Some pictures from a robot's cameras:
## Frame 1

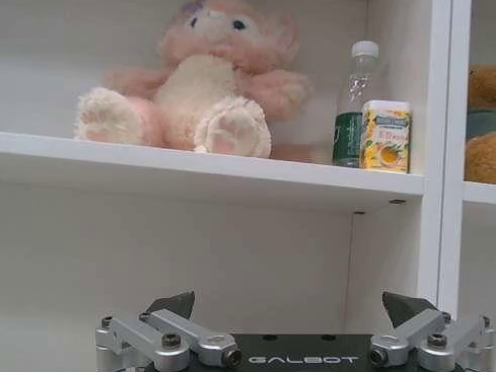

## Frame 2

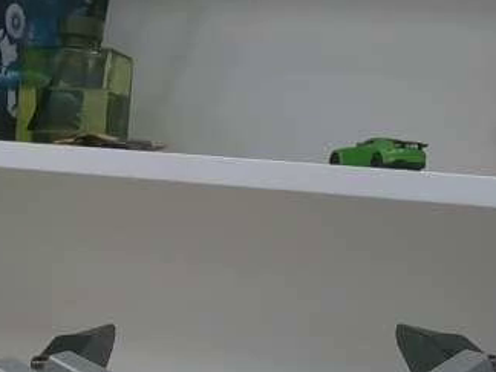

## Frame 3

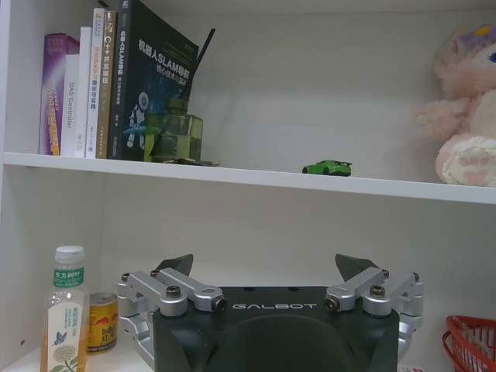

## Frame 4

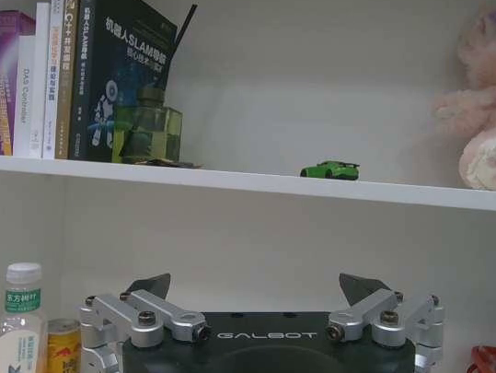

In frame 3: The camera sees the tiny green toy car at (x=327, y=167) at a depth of 0.420 metres.
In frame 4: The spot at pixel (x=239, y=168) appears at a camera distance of 0.623 metres.
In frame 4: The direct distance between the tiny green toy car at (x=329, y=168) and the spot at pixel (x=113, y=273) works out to 0.454 metres.
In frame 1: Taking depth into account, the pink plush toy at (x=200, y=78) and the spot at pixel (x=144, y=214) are 0.217 metres apart.
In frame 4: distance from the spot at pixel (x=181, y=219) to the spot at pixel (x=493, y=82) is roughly 0.509 metres
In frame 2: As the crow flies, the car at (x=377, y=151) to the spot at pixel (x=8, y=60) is 0.316 metres.
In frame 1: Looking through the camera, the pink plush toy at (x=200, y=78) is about 0.478 metres away.
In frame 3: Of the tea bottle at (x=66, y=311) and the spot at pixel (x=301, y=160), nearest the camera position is the tea bottle at (x=66, y=311).
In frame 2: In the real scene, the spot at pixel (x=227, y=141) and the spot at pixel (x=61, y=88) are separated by 0.180 metres, point to point.
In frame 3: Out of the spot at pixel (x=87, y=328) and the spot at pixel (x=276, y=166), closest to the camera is the spot at pixel (x=87, y=328).
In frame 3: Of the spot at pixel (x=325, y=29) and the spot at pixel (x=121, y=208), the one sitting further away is the spot at pixel (x=121, y=208).
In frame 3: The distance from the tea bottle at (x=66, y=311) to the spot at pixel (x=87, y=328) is 0.063 metres.
